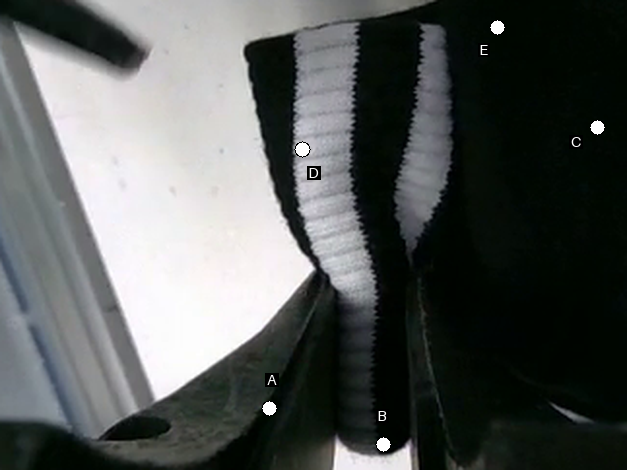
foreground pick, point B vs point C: point C
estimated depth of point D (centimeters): 12.9
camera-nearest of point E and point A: point A
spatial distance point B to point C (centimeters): 6.7
